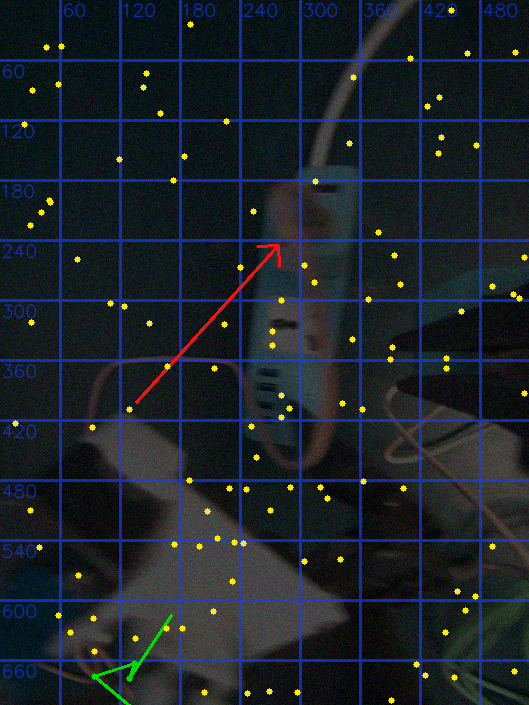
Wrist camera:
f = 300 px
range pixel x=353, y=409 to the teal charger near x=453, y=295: 15.6cm.
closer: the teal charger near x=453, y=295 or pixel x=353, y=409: The teal charger near x=453, y=295.
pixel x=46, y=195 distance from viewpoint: 24.1cm.
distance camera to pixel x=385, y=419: 21.8cm.
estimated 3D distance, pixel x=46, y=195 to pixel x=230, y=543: 28.7cm.
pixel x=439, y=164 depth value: 21.2cm.
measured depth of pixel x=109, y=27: 23.3cm.
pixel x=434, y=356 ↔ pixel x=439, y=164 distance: 18.9cm.
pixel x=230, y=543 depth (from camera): 9.4cm.
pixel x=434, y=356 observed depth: 8.6cm.
